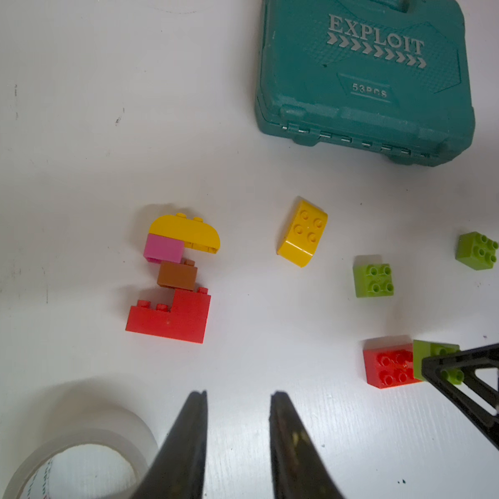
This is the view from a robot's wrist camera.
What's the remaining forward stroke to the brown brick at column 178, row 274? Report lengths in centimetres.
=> 14.1 cm
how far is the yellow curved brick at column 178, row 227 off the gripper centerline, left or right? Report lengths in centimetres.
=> 5.4 cm to the left
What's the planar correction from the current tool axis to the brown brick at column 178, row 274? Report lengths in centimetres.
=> 5.2 cm to the left, 3.7 cm down
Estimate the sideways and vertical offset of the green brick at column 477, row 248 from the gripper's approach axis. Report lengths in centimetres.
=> 26.8 cm to the right, 5.2 cm down
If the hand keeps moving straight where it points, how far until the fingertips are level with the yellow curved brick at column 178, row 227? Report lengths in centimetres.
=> 16.5 cm
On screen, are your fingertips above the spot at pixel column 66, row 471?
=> yes
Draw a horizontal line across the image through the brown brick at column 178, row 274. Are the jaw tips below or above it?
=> below
